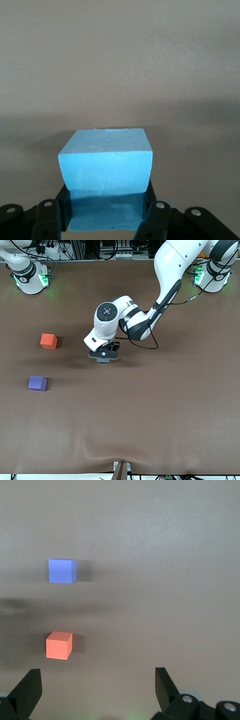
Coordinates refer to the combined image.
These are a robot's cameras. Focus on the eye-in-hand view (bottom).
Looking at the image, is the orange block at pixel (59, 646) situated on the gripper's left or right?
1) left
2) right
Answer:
1) left
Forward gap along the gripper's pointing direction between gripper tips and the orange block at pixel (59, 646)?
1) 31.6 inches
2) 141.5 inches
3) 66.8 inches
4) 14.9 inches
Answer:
4) 14.9 inches
